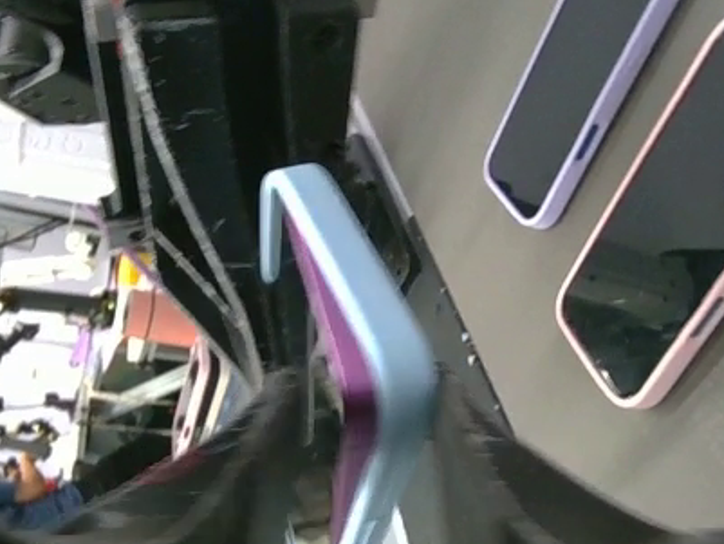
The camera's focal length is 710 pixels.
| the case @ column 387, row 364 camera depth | 12.7 centimeters |
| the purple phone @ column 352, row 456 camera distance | 14.2 centimeters |
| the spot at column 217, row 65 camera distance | 17.8 centimeters |
